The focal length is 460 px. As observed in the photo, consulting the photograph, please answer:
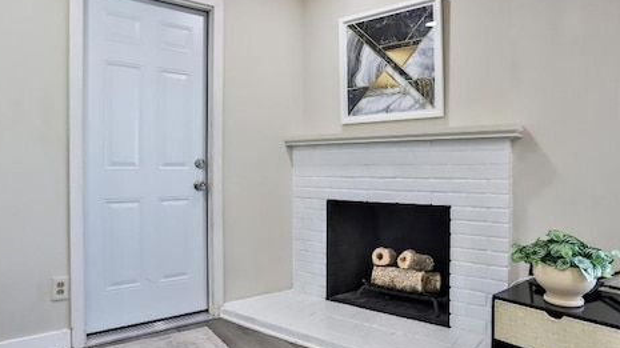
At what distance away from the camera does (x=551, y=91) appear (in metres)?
2.27

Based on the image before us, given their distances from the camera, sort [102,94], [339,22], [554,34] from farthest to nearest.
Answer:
1. [339,22]
2. [102,94]
3. [554,34]

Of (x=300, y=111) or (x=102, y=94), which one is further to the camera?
(x=300, y=111)

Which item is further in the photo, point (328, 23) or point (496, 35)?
point (328, 23)

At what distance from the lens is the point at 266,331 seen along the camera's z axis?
273 cm

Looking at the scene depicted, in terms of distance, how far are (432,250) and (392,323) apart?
0.62 metres

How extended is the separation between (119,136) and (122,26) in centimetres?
65

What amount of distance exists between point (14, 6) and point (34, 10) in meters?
0.09

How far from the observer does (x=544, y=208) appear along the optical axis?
2307 millimetres

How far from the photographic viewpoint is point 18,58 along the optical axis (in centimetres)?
235

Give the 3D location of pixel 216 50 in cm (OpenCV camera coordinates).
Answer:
(-62, -82, 304)

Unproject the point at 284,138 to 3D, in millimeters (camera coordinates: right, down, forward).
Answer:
(-185, -265, 3372)

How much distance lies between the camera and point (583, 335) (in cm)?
174

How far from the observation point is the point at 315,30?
3391 millimetres

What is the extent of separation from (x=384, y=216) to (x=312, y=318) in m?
0.93

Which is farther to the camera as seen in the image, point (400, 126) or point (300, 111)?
point (300, 111)

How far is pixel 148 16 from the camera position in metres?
2.83

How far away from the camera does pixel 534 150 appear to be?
2.34m

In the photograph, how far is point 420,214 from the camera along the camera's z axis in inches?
121

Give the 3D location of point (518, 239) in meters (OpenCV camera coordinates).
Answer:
(1.11, 0.35, 2.40)

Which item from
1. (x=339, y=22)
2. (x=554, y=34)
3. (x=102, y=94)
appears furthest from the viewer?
(x=339, y=22)

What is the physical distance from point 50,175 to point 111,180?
343 mm

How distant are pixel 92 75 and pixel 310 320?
1.91 m
